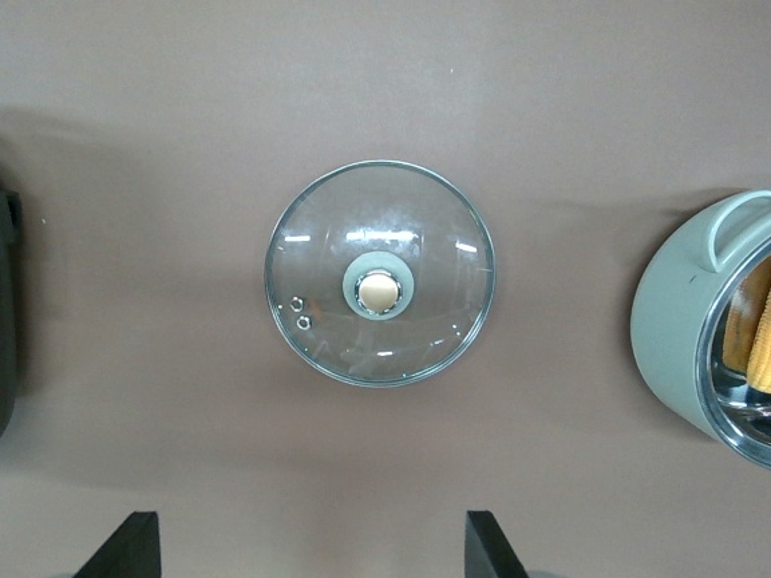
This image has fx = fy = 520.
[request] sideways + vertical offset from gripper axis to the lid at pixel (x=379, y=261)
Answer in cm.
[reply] The gripper should go 4.2 cm right and 9.6 cm up.
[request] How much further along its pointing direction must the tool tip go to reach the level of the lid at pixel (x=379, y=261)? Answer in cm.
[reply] Around 35.5 cm to go.
